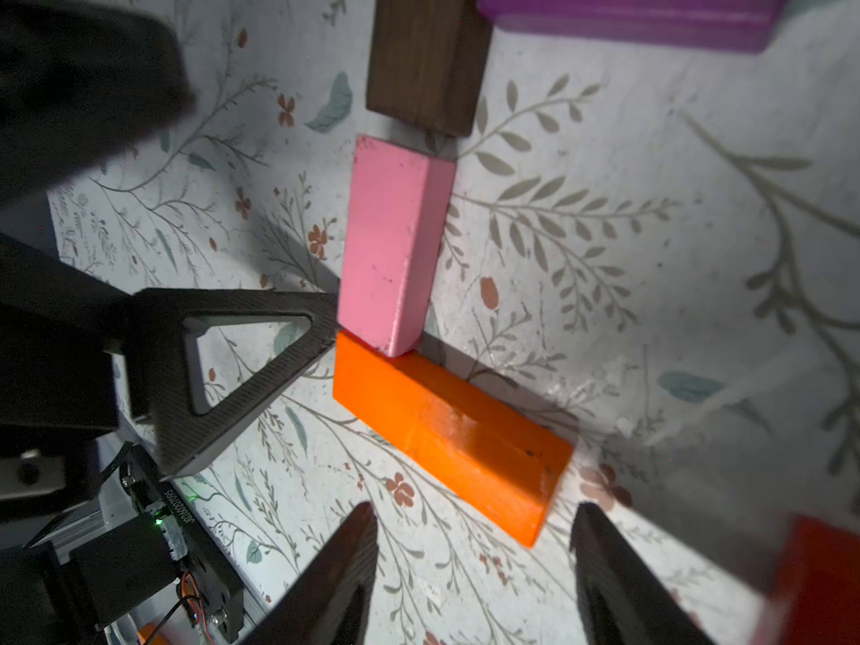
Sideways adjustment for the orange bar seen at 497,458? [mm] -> Right 4 mm.
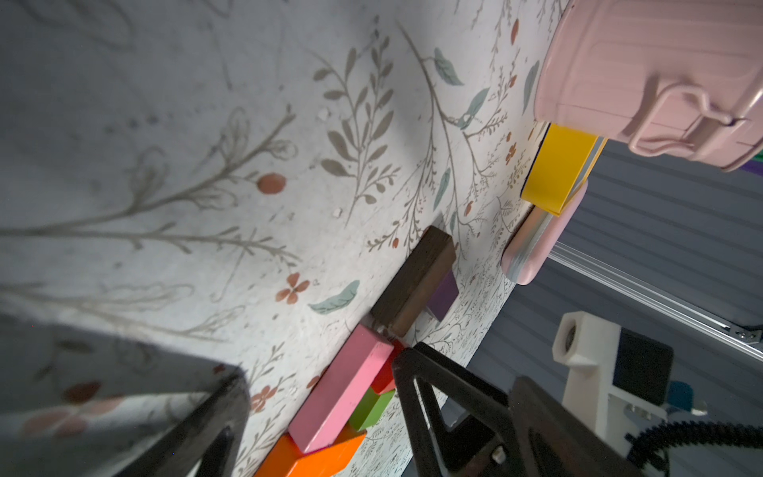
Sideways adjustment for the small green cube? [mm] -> Left 6 mm.
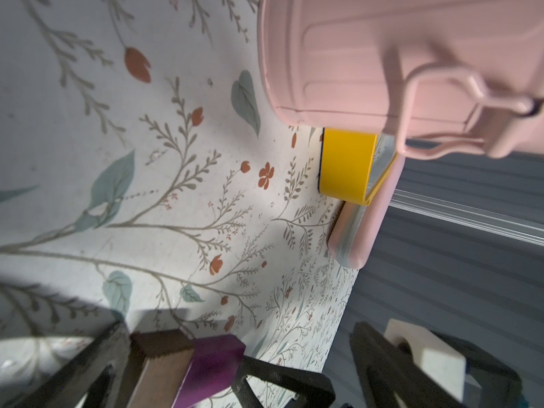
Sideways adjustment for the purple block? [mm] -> Left 13 mm.
